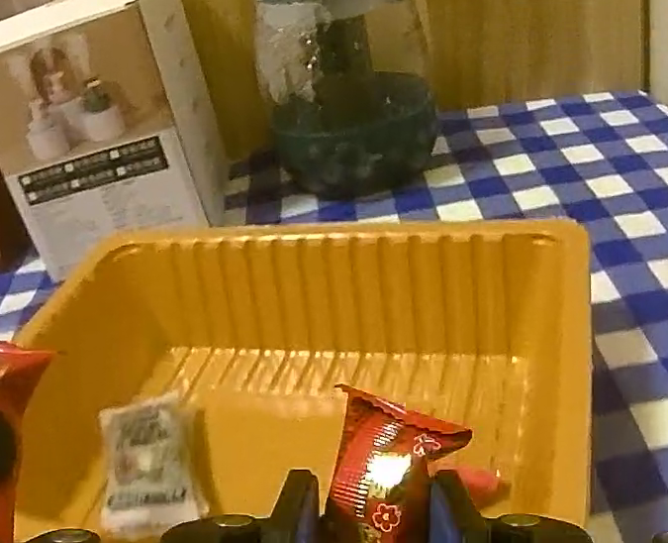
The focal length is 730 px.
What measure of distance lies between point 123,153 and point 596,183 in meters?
0.331

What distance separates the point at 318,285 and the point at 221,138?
26.7 centimetres

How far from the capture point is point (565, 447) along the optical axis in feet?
0.760

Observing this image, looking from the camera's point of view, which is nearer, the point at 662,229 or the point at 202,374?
the point at 202,374

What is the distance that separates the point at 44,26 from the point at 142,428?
27.8cm

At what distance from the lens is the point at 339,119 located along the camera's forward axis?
50.5cm

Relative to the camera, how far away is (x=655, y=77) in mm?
629

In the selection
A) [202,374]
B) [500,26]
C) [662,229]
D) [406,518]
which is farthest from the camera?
[500,26]

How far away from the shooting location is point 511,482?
0.304 meters

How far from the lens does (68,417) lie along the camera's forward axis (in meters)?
0.361

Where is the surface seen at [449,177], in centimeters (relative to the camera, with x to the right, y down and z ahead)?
(8.6, -7.0, 54.9)

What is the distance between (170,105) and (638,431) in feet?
1.144

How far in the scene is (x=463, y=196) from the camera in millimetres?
523

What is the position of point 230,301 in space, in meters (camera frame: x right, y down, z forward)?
(-0.058, 0.017, 0.412)

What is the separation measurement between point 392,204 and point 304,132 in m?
0.081

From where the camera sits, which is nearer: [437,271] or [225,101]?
[437,271]

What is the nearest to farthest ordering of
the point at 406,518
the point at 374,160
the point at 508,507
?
the point at 406,518 → the point at 508,507 → the point at 374,160

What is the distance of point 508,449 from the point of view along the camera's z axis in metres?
0.321

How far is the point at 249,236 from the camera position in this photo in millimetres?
396

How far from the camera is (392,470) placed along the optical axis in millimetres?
139

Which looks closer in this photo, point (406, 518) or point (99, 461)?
point (406, 518)

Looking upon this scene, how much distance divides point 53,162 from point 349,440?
0.409 metres

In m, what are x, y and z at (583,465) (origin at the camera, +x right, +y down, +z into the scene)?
(0.080, 0.062, 0.223)
